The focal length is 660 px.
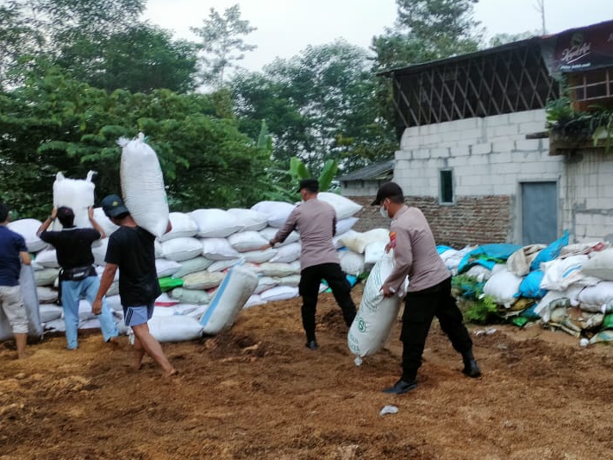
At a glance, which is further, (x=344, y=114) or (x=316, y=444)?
(x=344, y=114)

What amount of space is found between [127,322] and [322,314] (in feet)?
8.53

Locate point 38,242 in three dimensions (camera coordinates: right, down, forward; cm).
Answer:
(-249, 13, 631)

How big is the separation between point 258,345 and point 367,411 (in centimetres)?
205

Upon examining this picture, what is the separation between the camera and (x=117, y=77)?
19.2m

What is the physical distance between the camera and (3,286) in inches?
228

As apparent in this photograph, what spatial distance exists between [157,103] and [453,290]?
5.55 m

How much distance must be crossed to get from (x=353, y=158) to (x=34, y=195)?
1284cm

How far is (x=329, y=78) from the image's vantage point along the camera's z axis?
932 inches

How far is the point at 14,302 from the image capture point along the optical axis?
5.86 m

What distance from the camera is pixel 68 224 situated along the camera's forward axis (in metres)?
6.02

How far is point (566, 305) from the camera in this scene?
6385mm

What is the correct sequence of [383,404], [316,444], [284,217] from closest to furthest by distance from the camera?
[316,444] → [383,404] → [284,217]

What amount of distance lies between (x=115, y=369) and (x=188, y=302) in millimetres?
1643

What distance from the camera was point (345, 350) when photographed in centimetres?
584

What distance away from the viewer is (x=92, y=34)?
19452 millimetres

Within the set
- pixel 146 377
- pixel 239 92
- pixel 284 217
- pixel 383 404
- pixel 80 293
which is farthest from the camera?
pixel 239 92

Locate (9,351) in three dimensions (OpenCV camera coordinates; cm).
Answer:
(-265, 110, 605)

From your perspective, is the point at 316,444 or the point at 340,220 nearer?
the point at 316,444

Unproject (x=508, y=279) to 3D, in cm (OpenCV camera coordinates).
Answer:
(221, 54, 706)

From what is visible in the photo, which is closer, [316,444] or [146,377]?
[316,444]

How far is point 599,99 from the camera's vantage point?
9.30 meters

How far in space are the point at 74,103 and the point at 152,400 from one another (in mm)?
6312
